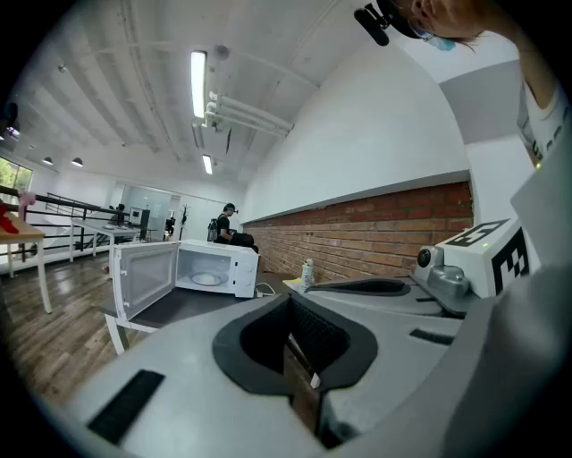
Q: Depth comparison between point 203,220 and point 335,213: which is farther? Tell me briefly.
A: Point 203,220 is the more distant one.
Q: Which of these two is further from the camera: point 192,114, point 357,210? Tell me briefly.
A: The farther one is point 192,114.
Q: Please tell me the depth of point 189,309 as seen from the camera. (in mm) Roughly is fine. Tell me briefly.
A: 450 millimeters, roughly.
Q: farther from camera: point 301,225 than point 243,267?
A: yes
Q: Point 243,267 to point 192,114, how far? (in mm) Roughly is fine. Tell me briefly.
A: ~3520 millimeters
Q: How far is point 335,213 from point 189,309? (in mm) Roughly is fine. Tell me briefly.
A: roughly 1074 millimeters
